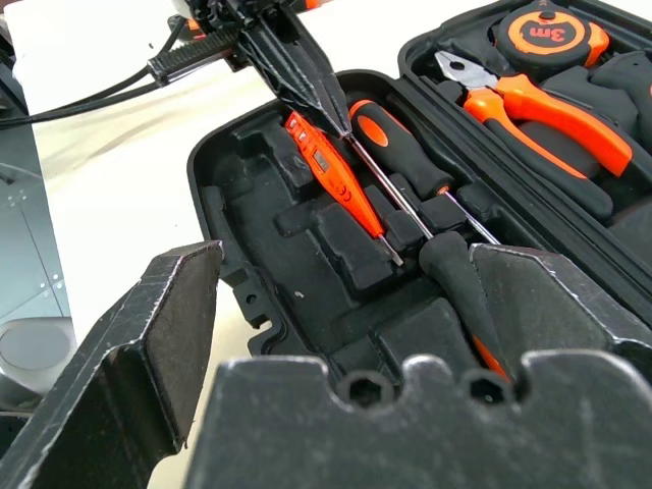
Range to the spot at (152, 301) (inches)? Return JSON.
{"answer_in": 2.6}
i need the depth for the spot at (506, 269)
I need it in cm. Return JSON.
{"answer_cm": 8.6}
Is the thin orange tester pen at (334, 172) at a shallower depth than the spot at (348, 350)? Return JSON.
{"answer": false}
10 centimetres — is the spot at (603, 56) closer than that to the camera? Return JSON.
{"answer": false}
